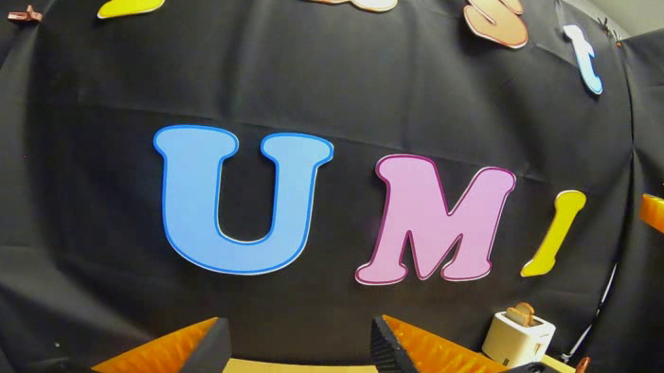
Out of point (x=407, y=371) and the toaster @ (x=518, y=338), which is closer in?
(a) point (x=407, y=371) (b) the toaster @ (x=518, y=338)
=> (a) point (x=407, y=371)
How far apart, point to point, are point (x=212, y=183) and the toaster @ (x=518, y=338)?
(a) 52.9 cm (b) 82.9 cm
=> (b) 82.9 cm
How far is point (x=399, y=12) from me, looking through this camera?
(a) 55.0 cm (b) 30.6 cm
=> (a) 55.0 cm
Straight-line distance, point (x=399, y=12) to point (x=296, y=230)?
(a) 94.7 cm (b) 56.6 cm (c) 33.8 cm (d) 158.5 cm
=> (b) 56.6 cm
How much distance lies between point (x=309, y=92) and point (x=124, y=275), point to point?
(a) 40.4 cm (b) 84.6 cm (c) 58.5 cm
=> (c) 58.5 cm
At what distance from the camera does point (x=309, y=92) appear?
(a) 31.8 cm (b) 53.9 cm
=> (b) 53.9 cm
